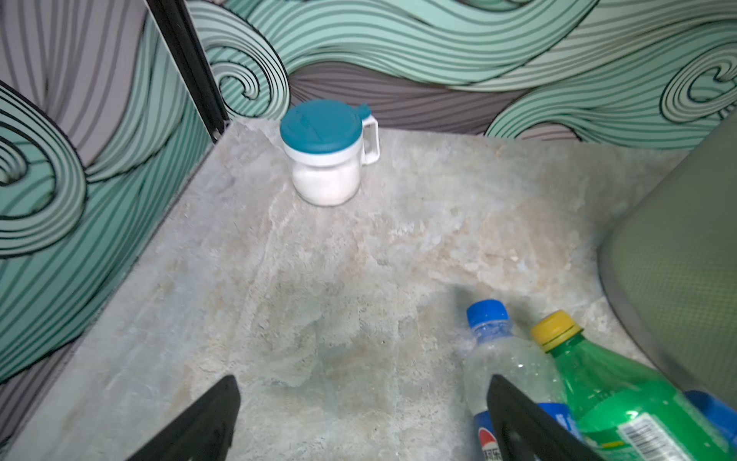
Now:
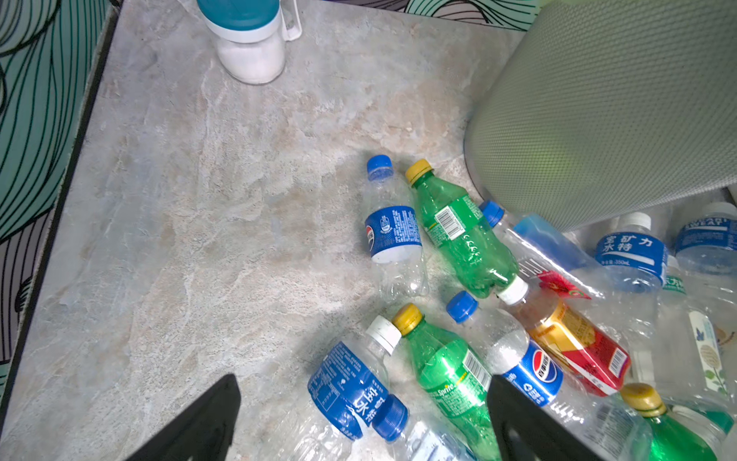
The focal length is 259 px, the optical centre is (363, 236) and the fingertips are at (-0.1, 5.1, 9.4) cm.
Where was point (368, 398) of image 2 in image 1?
out of view
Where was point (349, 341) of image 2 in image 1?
out of view
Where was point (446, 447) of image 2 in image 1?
out of view
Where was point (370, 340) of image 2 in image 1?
out of view
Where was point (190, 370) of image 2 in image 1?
out of view
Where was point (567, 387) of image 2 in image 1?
out of view
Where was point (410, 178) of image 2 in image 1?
[543, 339]
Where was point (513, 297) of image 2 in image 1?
out of view
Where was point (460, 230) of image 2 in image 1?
out of view
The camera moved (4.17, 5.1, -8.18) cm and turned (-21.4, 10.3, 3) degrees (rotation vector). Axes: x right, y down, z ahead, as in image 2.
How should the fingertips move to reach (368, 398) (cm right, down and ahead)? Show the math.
Same point in image 1: out of view, so can't triangulate
Depth ≈ 21.6 cm
Right of the camera ≈ 0.4 cm
Down from the camera ≈ 12.6 cm
From the fingertips = (right, down, depth) − fingertips = (0.4, 12.6, 21.6) − (-0.1, 5.1, 9.4) = (0.5, 7.5, 12.2) cm
Is that point where the fingertips would close? no
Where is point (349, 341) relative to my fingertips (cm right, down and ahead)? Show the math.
Same point in image 1: out of view, so can't triangulate
Depth ≈ 24.5 cm
Right of the camera ≈ -1.3 cm
Down from the camera ≈ 9.2 cm
From the fingertips = (right, down, depth) − fingertips = (-1.3, 9.2, 24.5) − (-0.1, 5.1, 9.4) = (-1.2, 4.1, 15.1) cm
Is that point where the fingertips would close? no
